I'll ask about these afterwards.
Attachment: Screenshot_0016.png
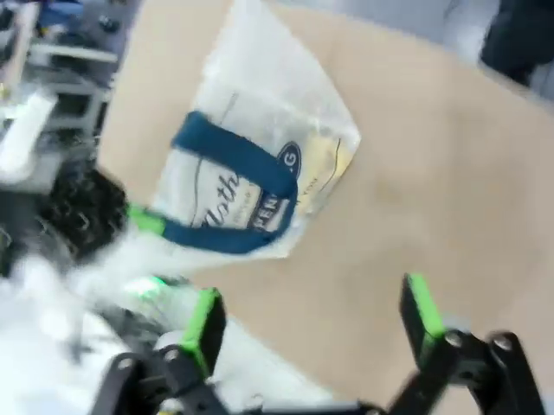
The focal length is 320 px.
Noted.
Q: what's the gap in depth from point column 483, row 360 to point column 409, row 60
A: 31.8 cm
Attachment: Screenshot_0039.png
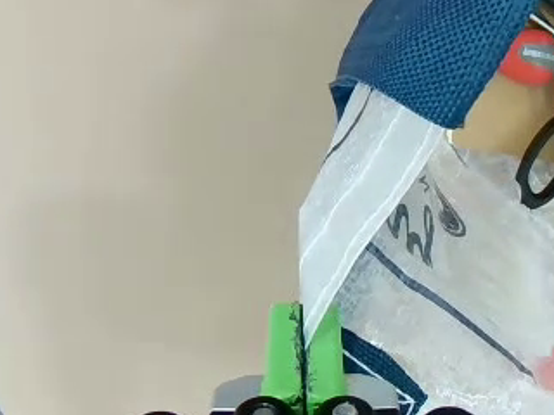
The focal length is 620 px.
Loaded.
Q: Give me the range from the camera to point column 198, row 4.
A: 37.6 cm
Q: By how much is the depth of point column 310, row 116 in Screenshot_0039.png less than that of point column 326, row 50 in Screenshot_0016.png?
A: 7.1 cm
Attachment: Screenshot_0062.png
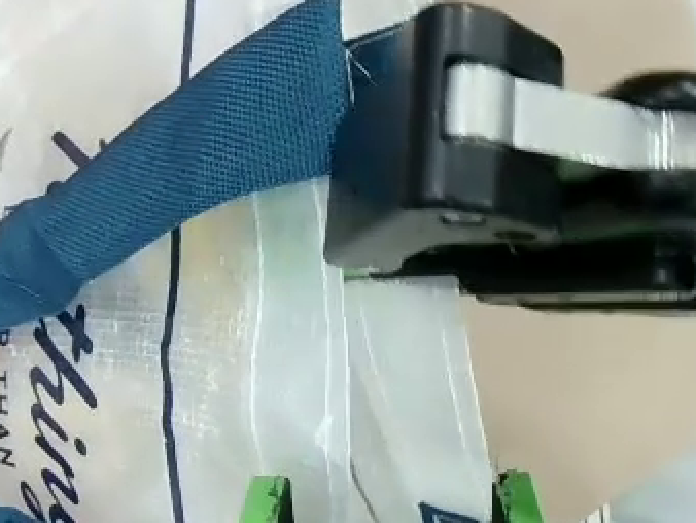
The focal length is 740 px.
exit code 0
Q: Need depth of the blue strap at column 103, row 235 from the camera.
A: 16.9 cm
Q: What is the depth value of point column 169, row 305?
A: 19.0 cm
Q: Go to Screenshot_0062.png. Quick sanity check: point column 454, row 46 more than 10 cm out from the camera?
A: no
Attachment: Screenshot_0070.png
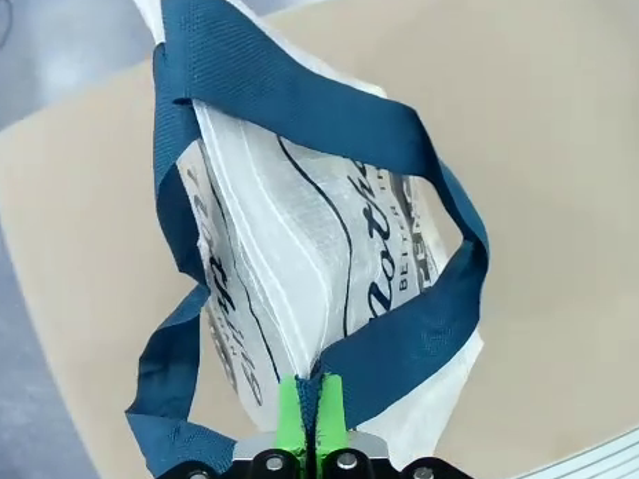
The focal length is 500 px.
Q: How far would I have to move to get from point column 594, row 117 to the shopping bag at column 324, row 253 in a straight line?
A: 47.9 cm
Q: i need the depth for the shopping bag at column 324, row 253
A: 15.4 cm
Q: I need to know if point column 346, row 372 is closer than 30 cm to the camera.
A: yes
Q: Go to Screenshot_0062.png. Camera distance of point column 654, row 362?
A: 64.8 cm
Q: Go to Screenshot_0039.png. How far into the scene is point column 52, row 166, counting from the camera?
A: 43.3 cm
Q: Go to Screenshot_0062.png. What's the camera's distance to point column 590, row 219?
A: 9.3 cm
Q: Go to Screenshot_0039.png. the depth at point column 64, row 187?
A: 43.7 cm
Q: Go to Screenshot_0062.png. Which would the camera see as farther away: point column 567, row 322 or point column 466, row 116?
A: point column 567, row 322
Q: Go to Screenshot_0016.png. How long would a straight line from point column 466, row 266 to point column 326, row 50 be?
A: 39.8 cm
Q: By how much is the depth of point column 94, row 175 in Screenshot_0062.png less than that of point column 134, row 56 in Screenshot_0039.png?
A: 23.0 cm
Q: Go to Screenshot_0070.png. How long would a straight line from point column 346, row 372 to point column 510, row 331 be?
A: 42.3 cm
